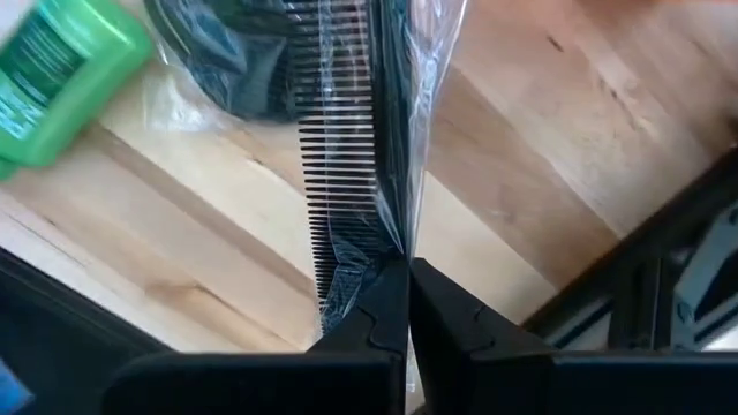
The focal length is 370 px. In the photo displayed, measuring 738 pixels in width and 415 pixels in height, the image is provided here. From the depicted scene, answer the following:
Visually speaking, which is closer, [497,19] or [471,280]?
[497,19]

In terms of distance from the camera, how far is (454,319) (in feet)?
0.23

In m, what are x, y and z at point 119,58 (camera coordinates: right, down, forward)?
(-0.103, -0.060, 0.149)

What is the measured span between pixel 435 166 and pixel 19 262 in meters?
0.23

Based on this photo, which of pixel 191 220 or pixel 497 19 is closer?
pixel 497 19

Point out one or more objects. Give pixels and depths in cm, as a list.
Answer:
- comb (347,173): 10.7 cm

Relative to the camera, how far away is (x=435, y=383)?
0.251 feet

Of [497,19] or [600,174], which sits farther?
[600,174]

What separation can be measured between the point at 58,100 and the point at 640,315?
0.898 ft

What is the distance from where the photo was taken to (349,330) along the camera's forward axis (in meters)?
0.07

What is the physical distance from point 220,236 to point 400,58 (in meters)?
0.15

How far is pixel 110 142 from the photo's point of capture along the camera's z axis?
0.18m

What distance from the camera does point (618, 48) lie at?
170 millimetres

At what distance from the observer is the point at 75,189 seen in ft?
0.62

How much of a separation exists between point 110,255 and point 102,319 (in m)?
0.04

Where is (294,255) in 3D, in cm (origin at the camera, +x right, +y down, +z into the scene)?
(-4.5, 2.5, 20.4)

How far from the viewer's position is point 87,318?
0.690 feet

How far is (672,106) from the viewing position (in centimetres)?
18.0
